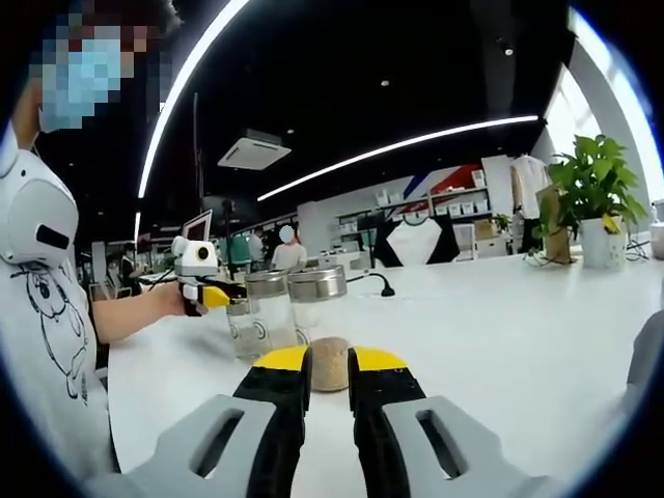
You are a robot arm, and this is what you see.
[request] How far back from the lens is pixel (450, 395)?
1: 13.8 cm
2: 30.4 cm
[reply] 1
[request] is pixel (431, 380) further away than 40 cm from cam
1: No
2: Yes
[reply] 1
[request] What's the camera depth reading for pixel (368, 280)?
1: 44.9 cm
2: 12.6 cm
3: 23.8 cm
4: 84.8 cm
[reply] 4
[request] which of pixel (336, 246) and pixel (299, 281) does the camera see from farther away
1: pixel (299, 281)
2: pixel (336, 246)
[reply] 2
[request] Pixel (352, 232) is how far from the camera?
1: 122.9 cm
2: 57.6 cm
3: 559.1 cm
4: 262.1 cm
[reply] 3
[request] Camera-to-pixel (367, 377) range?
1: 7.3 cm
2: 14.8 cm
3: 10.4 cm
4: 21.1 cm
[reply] 1
